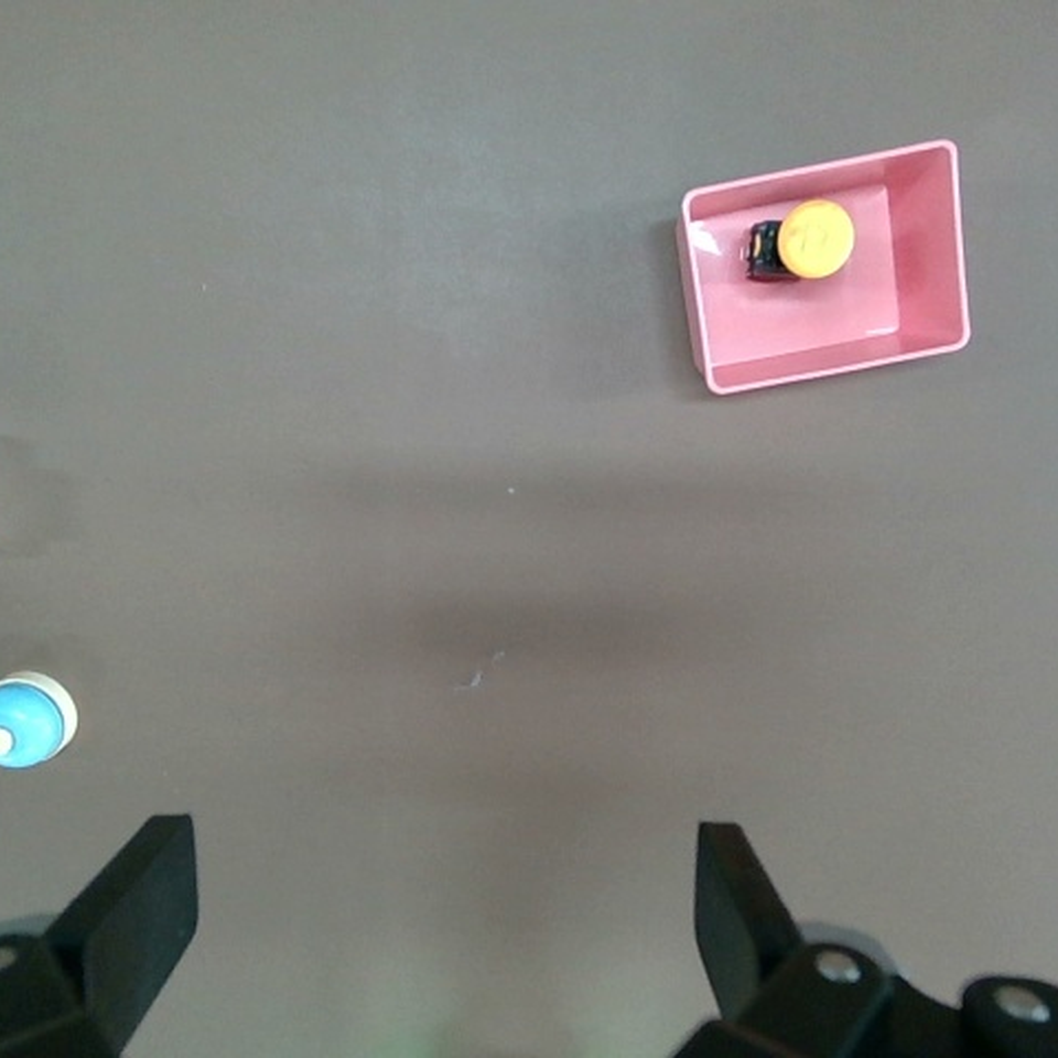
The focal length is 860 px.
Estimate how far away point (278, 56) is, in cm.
49.8
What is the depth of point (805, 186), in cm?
47.8
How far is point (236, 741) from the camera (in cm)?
59.9
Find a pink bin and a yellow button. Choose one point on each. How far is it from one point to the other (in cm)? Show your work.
Pink bin: pixel (893, 307), depth ≈ 52.6 cm
Yellow button: pixel (816, 232), depth ≈ 43.9 cm
Offset across the image ≈ 8.1 cm
Depth offset = 52.6 - 43.9 = 8.7 cm
Distance = sqrt(offset across the image^2 + depth offset^2) = sqrt(8.1^2 + 8.7^2) = 11.9 cm
